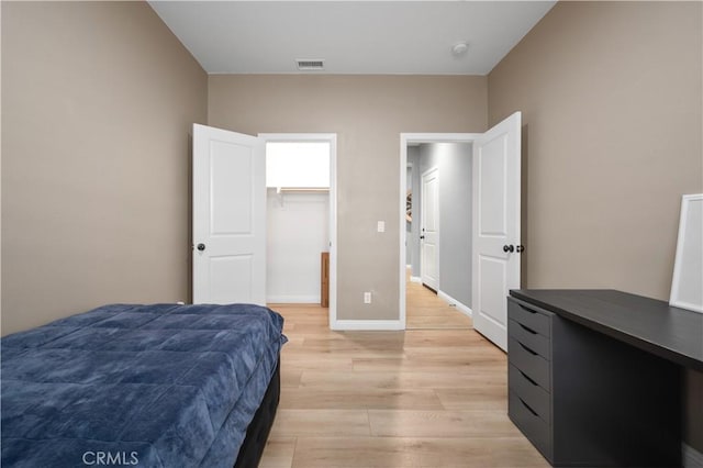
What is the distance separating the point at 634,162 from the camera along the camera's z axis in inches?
63.4

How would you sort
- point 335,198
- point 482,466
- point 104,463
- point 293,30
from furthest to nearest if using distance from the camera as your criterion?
point 335,198, point 293,30, point 482,466, point 104,463

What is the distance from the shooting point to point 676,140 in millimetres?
1411

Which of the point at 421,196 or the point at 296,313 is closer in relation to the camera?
the point at 296,313

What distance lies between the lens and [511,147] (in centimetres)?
246

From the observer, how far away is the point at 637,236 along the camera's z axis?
5.20 ft

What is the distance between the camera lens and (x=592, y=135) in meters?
1.88

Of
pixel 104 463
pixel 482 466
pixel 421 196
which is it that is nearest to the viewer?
pixel 104 463

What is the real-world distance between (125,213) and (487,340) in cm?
325

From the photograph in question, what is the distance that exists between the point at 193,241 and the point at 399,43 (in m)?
2.58

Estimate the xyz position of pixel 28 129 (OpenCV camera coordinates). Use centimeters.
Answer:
(-151, -49, 138)

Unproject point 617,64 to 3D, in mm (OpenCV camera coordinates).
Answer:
(1546, -985, 1712)

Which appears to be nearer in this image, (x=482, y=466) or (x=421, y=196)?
(x=482, y=466)

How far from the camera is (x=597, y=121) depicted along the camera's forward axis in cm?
185

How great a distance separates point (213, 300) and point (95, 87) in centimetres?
183

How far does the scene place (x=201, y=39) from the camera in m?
2.65

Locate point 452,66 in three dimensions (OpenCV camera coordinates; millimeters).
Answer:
(1046, -1743, 3068)

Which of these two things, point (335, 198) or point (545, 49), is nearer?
point (545, 49)

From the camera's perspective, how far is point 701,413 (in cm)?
128

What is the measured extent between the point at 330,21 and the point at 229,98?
4.80ft

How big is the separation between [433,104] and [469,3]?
1089 mm

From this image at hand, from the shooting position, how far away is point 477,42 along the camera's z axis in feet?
8.77

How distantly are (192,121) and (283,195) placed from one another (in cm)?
163
